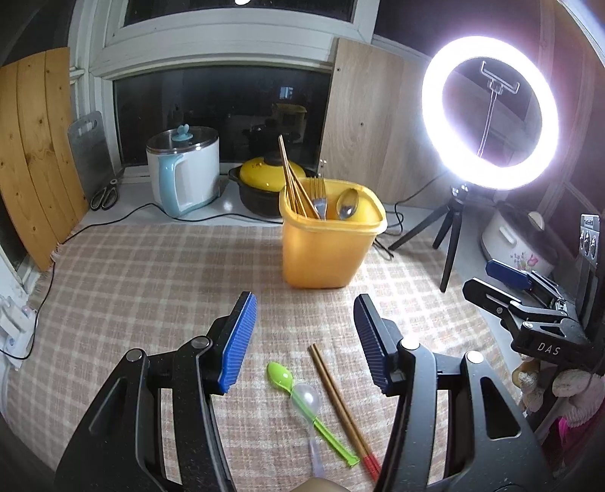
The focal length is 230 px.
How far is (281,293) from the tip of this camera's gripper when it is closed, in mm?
231

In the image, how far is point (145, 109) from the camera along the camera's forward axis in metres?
0.46

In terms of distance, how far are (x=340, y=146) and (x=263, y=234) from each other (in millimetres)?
278

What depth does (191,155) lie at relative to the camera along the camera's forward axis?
39.0 centimetres

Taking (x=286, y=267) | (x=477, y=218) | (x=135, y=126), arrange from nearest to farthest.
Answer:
(x=286, y=267) → (x=135, y=126) → (x=477, y=218)

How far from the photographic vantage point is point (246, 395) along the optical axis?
22.8 centimetres

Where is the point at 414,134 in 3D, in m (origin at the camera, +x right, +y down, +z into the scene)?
(0.292, -0.276, 0.518)

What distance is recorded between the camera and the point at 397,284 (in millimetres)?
403

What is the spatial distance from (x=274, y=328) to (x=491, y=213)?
1.03 m

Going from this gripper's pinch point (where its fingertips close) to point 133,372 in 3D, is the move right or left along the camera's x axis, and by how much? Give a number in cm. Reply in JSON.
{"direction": "left", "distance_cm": 5.7}

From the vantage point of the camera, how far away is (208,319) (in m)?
0.30

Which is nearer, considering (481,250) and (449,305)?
(449,305)

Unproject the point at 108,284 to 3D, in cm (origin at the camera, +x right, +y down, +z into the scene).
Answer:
(-33.3, 7.7, 29.0)

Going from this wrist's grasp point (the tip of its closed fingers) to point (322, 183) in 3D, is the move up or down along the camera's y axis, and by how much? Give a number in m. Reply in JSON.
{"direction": "up", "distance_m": 0.121}

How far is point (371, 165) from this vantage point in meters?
0.56

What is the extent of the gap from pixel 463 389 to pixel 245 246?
0.40 meters

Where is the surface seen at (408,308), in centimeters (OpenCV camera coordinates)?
(18.2, 12.0, 36.3)

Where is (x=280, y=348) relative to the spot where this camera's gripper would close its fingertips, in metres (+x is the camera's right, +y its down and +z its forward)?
(-0.031, 0.109, 0.154)

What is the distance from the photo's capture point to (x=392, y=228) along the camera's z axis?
0.54 meters

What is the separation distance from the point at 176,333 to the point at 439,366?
315mm

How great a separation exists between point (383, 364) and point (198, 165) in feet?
1.51

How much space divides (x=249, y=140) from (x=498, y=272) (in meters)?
0.62

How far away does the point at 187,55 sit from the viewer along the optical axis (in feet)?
1.17

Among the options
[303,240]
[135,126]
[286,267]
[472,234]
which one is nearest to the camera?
[303,240]

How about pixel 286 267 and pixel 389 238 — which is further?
pixel 389 238

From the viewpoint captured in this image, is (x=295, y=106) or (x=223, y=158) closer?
(x=295, y=106)

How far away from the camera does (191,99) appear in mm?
480
